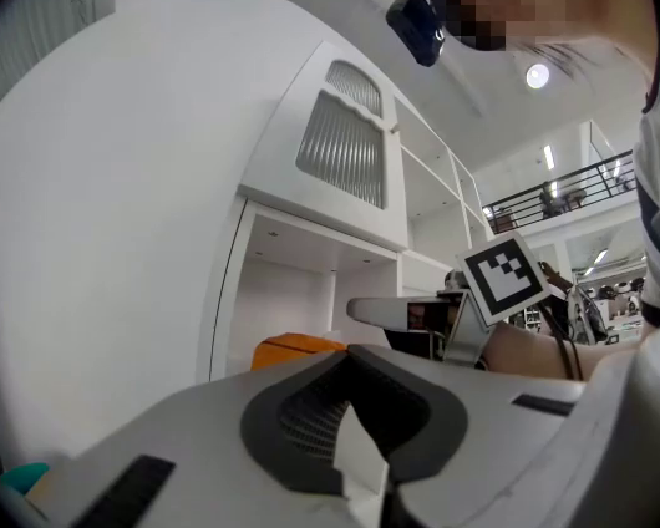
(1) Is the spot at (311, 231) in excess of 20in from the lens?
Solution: Nope
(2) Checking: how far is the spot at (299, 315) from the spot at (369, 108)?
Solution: Looks like 20.9in.
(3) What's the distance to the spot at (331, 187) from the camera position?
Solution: It's about 10.4in away.
